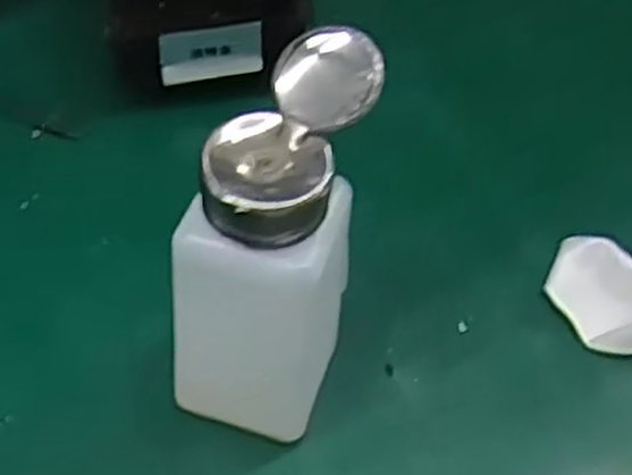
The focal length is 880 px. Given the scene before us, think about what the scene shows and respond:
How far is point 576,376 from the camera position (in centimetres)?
36.8

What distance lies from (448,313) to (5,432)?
0.615ft

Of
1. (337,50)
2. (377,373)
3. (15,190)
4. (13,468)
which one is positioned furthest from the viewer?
(15,190)

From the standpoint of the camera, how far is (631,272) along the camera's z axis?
38.7 cm

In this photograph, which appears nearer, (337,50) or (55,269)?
(337,50)

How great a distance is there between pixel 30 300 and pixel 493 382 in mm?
200

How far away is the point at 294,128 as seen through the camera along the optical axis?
10.67 inches

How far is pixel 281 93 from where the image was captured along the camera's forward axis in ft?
0.895

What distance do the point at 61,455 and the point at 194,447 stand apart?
0.162 ft

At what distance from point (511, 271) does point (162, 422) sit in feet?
0.559

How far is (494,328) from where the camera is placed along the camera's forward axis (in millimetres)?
379

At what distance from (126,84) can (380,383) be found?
19.0cm

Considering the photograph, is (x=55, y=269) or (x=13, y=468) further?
(x=55, y=269)

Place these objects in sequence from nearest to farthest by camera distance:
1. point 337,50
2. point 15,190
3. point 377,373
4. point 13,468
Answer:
point 337,50 → point 13,468 → point 377,373 → point 15,190

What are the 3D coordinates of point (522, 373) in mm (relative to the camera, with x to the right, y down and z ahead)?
(86, 56, 366)

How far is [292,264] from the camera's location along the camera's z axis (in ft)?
0.873

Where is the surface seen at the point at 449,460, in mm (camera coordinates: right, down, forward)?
(52, 86, 339)

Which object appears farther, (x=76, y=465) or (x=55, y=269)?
(x=55, y=269)

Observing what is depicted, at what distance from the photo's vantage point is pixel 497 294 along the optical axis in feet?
1.284

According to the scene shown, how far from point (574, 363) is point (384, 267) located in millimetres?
90

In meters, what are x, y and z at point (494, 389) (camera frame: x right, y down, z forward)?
(0.073, 0.062, 0.360)

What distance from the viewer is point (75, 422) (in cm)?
33.6

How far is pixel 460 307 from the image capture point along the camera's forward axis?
1.264 ft
